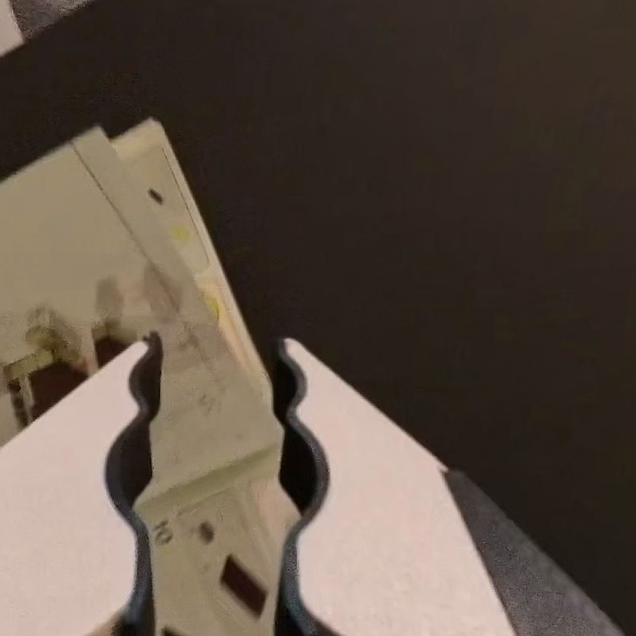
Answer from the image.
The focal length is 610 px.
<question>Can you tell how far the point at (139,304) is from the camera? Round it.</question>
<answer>Its depth is about 16 cm.</answer>
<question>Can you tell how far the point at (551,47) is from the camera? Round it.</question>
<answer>Its depth is about 23 cm.</answer>
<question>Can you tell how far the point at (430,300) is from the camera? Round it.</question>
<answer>Its depth is about 22 cm.</answer>
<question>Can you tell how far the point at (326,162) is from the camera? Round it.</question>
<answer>Its depth is about 23 cm.</answer>
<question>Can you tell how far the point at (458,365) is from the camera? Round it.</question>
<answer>Its depth is about 22 cm.</answer>
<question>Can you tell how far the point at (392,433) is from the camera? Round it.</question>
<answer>Its depth is about 10 cm.</answer>
